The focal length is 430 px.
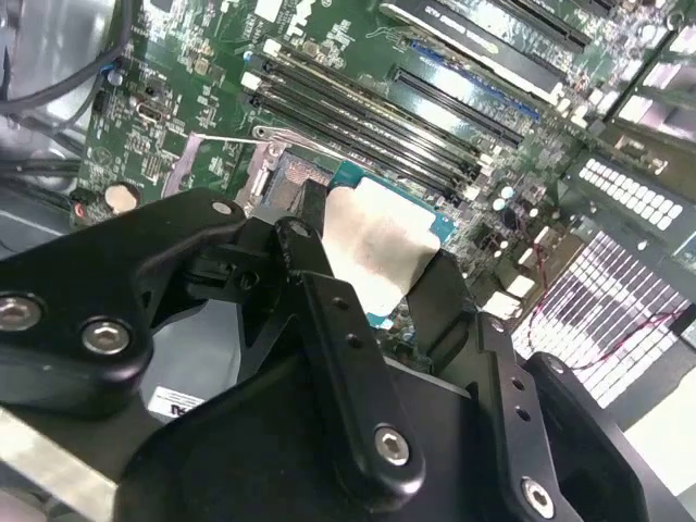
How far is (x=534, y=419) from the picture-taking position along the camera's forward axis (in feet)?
0.279

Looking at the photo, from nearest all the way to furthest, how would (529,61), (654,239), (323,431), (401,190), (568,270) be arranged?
(323,431)
(401,190)
(529,61)
(654,239)
(568,270)

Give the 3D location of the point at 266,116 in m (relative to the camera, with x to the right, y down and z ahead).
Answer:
(-0.049, -0.087, 0.264)

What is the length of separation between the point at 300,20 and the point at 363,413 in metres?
0.237

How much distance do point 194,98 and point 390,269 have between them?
18.2 centimetres

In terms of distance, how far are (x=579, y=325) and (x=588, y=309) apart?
0.011m

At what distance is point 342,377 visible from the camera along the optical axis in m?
0.069

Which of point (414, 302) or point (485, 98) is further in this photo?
point (485, 98)

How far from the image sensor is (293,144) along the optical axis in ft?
0.879

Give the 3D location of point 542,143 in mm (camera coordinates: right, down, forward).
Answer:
(126, -75, 276)

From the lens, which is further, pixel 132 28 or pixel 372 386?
pixel 132 28

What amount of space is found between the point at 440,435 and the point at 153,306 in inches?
2.47

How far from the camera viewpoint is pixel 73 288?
0.212 feet

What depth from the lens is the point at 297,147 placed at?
0.893ft

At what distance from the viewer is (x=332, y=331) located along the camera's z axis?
77 mm

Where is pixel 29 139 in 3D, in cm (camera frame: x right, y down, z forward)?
(-21.0, -7.9, 28.2)

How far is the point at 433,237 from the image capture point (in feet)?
0.479

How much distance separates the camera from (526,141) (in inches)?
10.87

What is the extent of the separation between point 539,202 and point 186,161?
0.751 ft

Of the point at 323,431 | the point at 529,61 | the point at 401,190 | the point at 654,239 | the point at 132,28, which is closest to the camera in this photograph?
the point at 323,431

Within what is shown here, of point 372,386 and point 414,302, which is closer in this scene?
point 372,386

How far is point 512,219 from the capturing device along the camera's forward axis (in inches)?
11.79

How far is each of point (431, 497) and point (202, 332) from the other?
9.46 inches
